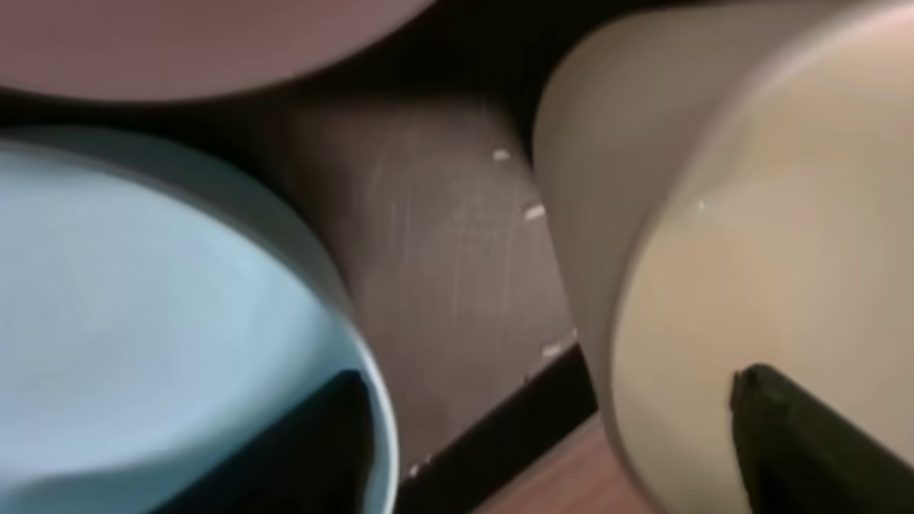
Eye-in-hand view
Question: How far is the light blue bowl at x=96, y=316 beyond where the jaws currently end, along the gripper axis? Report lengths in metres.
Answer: roughly 0.034 metres

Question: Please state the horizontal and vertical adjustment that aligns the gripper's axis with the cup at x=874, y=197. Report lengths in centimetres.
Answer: 5.8 centimetres right, 2.1 centimetres up

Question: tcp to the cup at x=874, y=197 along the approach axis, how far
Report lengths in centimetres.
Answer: roughly 2.7 centimetres

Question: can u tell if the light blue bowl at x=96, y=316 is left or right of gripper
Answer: left

